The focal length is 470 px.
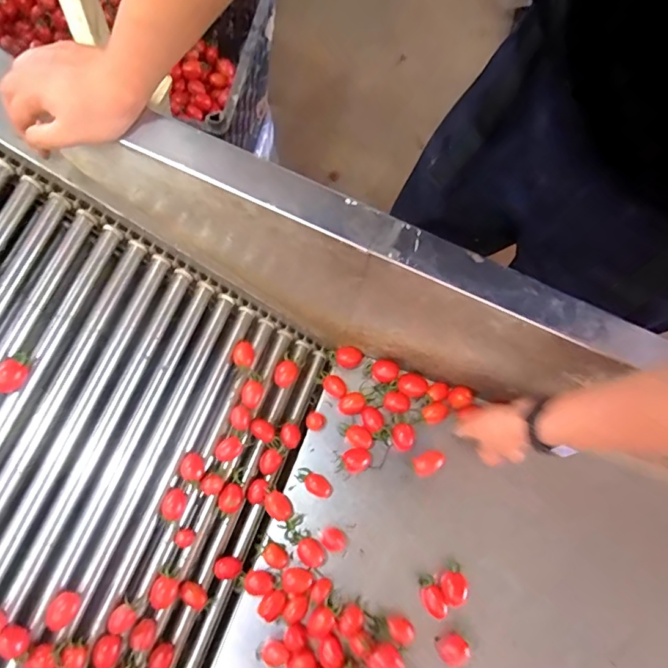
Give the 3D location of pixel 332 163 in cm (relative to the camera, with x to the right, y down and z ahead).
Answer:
(-1.2, -45.0, 130.6)

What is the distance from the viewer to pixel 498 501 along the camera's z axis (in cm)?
60.9

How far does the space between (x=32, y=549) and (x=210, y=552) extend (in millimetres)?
199

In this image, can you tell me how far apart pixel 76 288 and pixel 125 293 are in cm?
5.2

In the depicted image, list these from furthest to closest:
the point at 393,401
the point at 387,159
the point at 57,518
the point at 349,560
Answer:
the point at 387,159, the point at 393,401, the point at 349,560, the point at 57,518

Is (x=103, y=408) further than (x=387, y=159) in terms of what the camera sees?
No

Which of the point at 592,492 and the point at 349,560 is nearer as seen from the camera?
the point at 349,560

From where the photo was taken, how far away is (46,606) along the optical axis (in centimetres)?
43.9

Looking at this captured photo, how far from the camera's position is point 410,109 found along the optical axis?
58.18 inches

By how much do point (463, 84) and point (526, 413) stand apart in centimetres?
136.5

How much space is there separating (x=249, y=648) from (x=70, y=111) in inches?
35.14

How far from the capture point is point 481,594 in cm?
56.1

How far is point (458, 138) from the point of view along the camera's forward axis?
22.51 inches

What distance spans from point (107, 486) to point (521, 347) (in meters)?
0.47

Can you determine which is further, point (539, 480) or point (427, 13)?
point (427, 13)

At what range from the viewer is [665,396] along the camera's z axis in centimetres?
37.9

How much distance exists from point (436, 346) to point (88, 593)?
0.47 metres

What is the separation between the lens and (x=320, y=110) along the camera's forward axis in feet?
4.39

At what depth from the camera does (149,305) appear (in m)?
0.54

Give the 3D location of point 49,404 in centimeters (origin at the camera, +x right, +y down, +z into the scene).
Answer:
(-31.0, 7.7, 47.5)

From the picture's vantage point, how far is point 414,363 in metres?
0.61

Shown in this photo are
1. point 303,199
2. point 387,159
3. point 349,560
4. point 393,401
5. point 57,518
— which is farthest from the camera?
point 387,159

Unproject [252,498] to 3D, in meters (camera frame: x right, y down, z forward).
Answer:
(-0.105, 0.210, 0.572)
